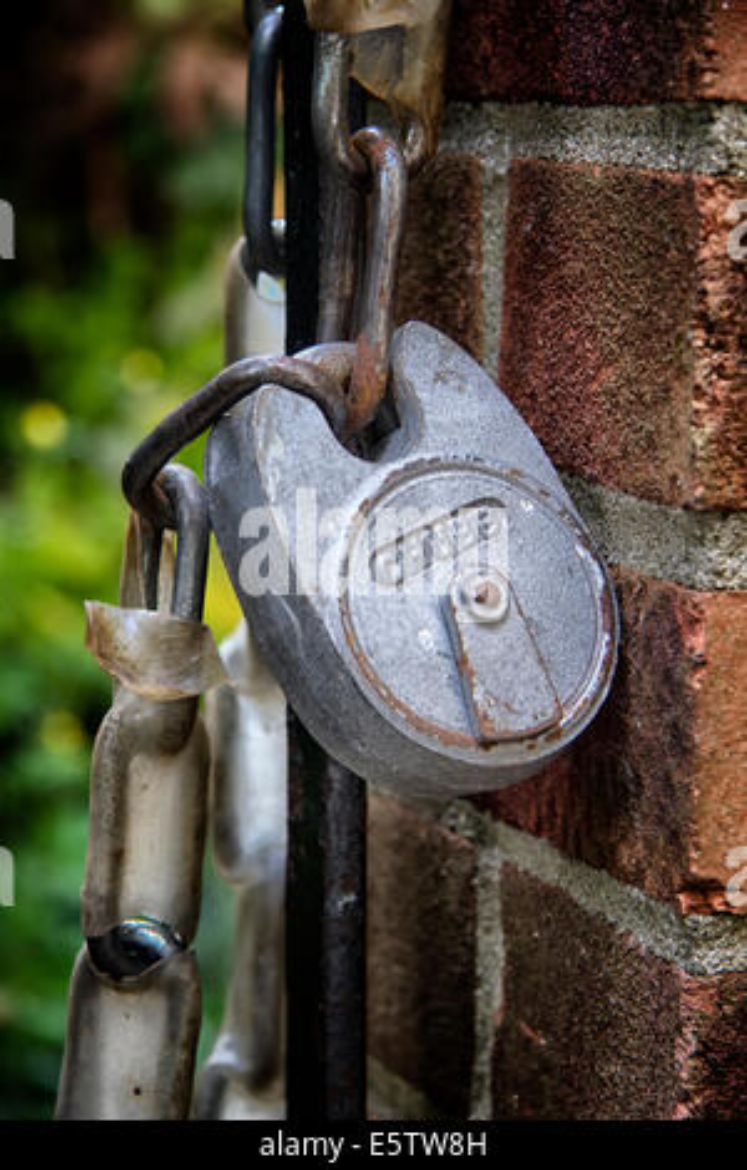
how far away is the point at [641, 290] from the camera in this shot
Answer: From where the picture was taken, the point at [641, 290] is about 21.2 in away.
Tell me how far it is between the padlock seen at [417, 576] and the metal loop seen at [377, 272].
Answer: The 3D distance between the padlock seen at [417, 576] and the metal loop seen at [377, 272] comes to 2.7 in.
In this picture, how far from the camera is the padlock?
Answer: Relative to the camera, the padlock sits at a depth of 20.4 in.
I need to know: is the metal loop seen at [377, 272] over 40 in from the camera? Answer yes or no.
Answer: no
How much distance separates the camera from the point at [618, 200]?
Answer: Relative to the camera, the point at [618, 200] sits at a depth of 21.4 in.
